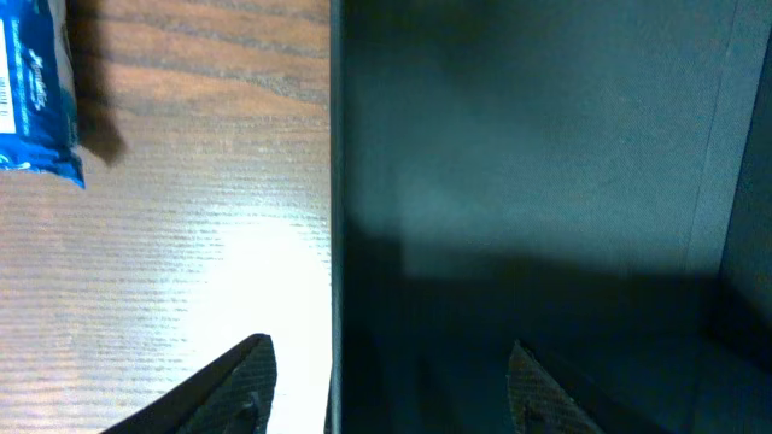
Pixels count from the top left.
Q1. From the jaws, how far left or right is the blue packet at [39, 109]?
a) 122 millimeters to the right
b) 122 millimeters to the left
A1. b

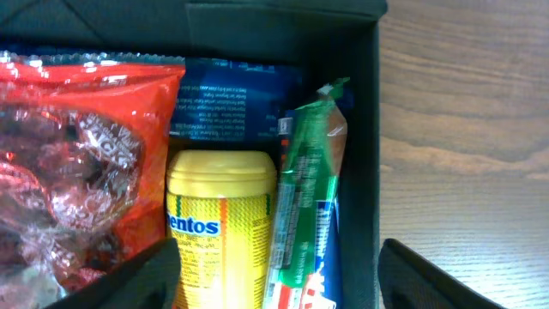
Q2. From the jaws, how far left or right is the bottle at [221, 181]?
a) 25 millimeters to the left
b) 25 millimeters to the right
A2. a

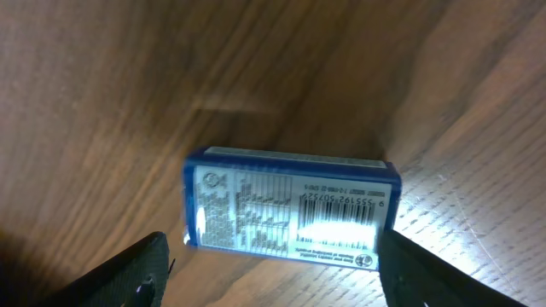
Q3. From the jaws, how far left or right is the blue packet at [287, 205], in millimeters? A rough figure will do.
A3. 6 millimeters to the right

